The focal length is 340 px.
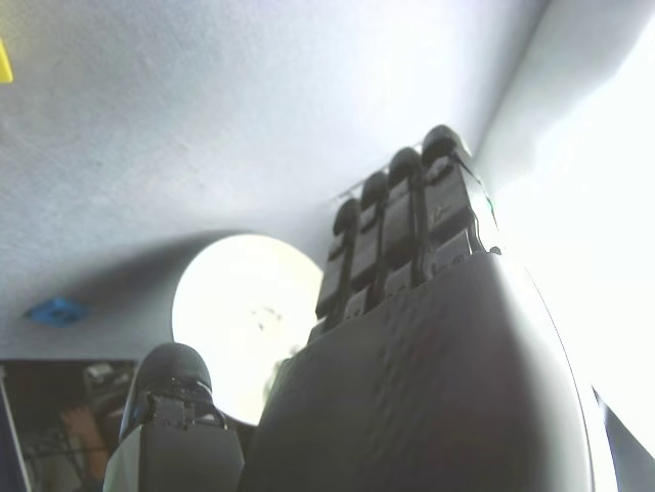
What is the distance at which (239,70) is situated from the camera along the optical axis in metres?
0.200

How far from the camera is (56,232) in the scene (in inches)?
8.79

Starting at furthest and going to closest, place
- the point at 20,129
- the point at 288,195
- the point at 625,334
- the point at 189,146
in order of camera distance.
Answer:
the point at 625,334 → the point at 288,195 → the point at 189,146 → the point at 20,129

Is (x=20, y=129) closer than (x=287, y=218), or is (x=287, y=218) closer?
(x=20, y=129)

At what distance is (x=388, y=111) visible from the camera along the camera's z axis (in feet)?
1.028

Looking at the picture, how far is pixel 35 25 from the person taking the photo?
0.131m

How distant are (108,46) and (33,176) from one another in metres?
0.088

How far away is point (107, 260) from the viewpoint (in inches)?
10.92

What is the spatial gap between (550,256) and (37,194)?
1.993 feet

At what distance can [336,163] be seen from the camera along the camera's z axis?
13.34 inches

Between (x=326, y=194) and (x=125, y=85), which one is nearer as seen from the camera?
(x=125, y=85)

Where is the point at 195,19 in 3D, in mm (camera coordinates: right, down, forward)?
(-76, -119, 164)

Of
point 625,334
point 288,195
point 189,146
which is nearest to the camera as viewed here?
point 189,146

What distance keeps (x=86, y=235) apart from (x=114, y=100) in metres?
0.115

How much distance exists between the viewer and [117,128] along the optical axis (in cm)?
18.7

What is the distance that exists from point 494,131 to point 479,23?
0.208 metres

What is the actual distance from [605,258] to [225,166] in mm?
483

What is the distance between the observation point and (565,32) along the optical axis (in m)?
0.313

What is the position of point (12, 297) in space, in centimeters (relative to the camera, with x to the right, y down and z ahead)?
(-25.6, 2.7, 24.9)

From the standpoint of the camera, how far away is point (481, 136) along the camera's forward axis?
489 mm

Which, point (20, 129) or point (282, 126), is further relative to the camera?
point (282, 126)

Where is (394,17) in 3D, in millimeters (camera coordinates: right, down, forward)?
(30, -168, 232)
